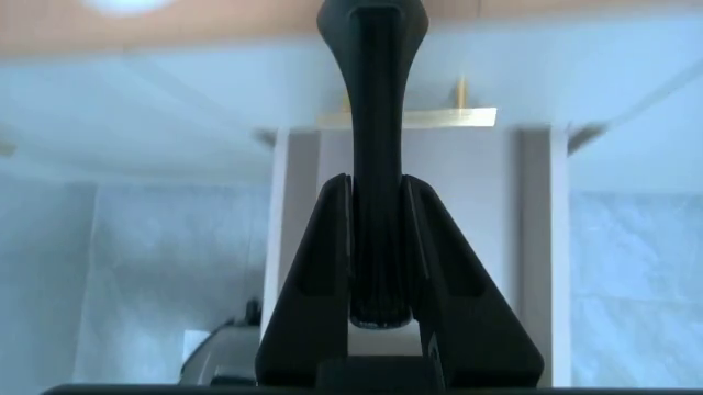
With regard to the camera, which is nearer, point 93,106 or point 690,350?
point 93,106

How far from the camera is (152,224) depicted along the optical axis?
45.55 inches

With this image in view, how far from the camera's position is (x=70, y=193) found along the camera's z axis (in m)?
1.081

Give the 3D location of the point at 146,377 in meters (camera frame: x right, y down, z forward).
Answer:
(-0.652, 0.583, 1.146)

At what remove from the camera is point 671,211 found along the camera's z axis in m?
0.823

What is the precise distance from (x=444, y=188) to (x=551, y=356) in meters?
0.271

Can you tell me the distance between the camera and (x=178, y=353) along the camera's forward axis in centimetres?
112.0

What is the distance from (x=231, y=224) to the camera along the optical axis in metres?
1.096

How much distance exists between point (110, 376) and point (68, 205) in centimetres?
57.9

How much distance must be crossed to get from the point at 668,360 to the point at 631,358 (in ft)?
0.241

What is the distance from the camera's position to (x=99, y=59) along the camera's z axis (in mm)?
292

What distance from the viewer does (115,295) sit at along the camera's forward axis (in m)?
1.176

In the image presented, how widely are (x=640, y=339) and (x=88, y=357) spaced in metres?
1.614

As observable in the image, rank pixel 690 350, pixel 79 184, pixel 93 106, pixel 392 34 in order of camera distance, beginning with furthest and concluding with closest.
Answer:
pixel 79 184 > pixel 690 350 > pixel 93 106 > pixel 392 34

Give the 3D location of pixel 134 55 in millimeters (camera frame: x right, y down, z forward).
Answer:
(-171, -113, 284)

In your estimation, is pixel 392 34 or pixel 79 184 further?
pixel 79 184

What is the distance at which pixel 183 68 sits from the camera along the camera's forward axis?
0.306m

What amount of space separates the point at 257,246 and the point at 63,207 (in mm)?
590

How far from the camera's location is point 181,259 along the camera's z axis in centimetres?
112.9

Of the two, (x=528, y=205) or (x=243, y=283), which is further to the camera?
(x=243, y=283)

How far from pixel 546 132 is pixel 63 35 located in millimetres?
491

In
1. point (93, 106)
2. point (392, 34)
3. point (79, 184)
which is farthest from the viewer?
point (79, 184)

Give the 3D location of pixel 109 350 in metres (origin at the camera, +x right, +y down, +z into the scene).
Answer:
(-0.792, 0.508, 1.175)
